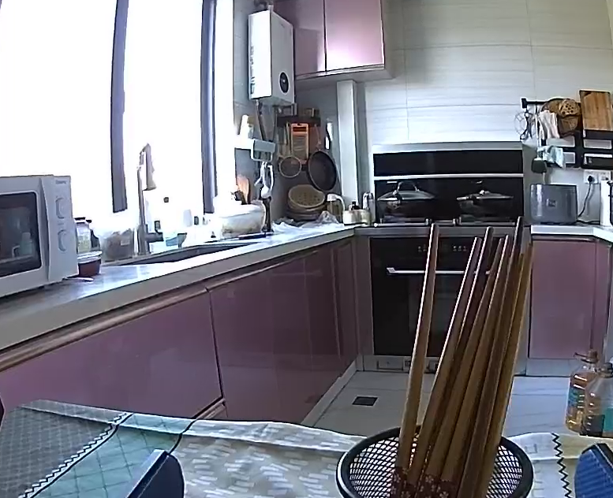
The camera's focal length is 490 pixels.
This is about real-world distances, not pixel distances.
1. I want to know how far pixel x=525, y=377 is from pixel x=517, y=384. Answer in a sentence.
It's about 0.1 m.
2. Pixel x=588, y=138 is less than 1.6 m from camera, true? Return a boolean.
false
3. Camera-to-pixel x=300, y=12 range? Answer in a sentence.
It's roughly 2.7 m from the lens.
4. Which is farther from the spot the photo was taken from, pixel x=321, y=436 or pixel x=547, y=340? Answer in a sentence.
Pixel x=547, y=340 is further.
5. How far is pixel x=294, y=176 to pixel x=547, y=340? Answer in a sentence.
That's roughly 1.7 m.
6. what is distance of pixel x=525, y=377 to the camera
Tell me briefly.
About 2.2 m.
